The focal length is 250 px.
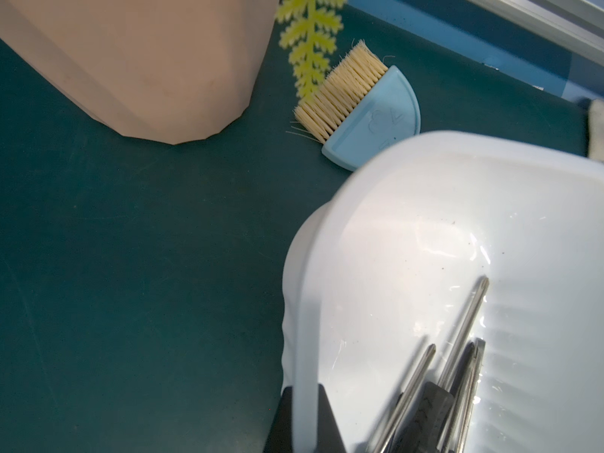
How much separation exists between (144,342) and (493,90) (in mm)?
390

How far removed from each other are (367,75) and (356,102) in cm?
3.0

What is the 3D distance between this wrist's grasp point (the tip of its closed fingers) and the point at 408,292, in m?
0.092

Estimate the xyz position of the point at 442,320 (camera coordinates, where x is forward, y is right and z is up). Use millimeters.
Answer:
(165, 93, -59)

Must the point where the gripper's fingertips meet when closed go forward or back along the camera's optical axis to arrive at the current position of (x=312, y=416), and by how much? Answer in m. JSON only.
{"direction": "back", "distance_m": 0.025}

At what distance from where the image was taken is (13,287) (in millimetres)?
160

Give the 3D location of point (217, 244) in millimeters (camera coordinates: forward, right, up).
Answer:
(189, -63, -13)

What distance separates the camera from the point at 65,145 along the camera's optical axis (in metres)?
0.185

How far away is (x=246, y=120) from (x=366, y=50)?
133 mm

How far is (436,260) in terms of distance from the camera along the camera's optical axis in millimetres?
155

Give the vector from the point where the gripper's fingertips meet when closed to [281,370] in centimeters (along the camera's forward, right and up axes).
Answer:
(8.5, -1.5, -4.3)

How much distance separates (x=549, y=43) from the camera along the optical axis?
0.840ft

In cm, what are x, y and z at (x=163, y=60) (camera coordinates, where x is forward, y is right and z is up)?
(12.6, -6.7, 7.4)

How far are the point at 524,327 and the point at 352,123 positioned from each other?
0.185 m

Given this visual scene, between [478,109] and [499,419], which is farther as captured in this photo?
[478,109]

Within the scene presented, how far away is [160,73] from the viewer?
0.432 feet

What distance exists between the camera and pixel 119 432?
15.3 cm

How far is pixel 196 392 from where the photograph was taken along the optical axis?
165 mm

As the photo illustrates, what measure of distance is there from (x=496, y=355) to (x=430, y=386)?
48 mm

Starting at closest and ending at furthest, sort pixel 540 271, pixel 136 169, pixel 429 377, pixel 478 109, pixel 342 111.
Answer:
pixel 540 271, pixel 429 377, pixel 136 169, pixel 342 111, pixel 478 109

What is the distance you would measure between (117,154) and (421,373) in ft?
0.846

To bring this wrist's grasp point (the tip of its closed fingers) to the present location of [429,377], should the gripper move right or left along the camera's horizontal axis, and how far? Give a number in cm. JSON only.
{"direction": "right", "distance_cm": 8.5}

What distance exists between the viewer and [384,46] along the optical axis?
260mm

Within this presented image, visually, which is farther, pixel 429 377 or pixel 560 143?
pixel 560 143

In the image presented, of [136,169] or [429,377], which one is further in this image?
[136,169]

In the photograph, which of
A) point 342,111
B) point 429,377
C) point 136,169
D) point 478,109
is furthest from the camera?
point 478,109

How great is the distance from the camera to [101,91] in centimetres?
13.9
